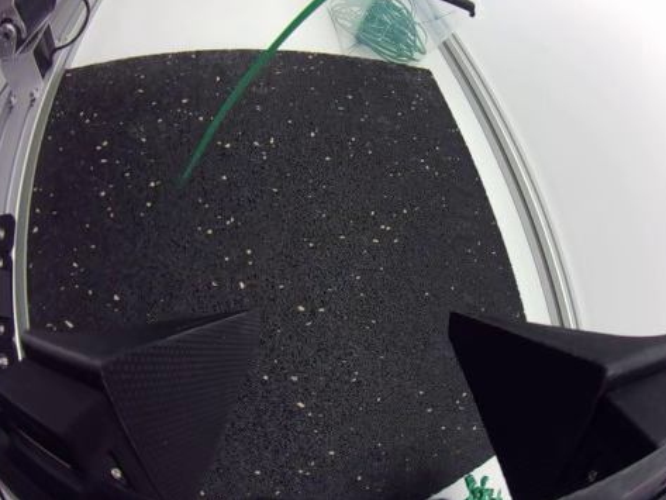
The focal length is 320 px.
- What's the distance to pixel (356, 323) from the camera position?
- Roughly 310 millimetres
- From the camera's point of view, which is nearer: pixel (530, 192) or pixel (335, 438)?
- Pixel (335, 438)
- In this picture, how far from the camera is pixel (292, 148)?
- Roughly 344 millimetres
